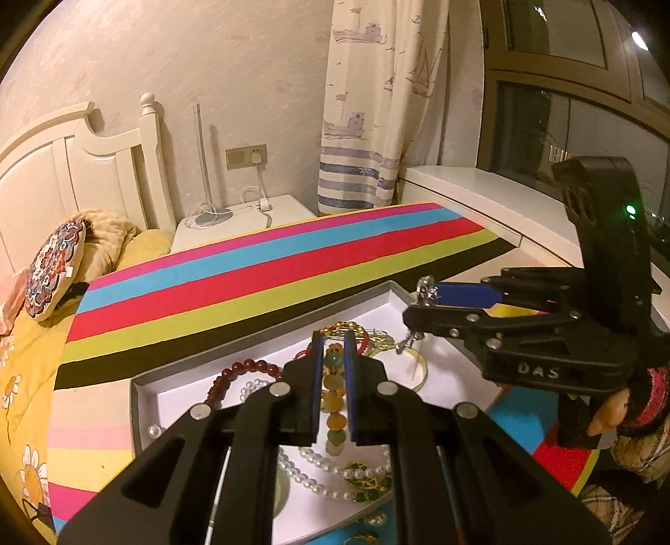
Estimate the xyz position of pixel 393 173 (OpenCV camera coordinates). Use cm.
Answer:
(16.6, -28.7, 67.3)

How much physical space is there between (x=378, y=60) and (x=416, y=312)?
0.88 metres

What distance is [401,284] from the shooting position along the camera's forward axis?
33.8 cm

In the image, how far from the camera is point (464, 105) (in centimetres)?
67.5

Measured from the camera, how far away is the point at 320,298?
1.034ft

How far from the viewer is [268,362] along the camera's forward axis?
230 millimetres

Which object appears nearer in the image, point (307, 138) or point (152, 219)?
point (152, 219)

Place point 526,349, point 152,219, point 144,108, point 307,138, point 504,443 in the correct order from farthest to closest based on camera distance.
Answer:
point 307,138, point 152,219, point 144,108, point 526,349, point 504,443

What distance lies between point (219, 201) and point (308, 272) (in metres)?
0.86

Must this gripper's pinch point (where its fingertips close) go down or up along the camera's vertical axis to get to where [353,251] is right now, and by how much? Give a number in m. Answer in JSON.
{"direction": "up", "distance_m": 0.074}

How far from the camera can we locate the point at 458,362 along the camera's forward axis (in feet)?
0.74

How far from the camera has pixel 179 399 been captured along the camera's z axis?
18.7 centimetres

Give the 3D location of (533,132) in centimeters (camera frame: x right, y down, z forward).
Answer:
(72.0, -51.7, 61.5)

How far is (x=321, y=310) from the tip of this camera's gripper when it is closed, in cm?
12.3

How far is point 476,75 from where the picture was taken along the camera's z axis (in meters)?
0.62

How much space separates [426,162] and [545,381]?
81.6 cm

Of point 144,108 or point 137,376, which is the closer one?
point 137,376

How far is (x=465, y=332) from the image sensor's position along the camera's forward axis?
0.13 meters

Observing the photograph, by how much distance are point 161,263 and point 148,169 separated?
0.67 meters

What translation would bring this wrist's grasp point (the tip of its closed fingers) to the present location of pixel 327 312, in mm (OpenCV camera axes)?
(-7, 2, 127)

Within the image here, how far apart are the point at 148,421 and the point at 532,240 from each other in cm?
64.3

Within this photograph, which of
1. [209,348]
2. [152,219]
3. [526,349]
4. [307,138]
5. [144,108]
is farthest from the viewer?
[307,138]

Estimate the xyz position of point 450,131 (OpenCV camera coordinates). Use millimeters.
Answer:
(396, -492, 720)

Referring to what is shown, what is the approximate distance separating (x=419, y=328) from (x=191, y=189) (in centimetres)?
108.6

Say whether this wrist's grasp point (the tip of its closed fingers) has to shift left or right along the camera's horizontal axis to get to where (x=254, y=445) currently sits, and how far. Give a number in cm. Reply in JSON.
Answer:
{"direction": "left", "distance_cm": 2.0}

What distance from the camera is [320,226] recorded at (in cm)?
48.6
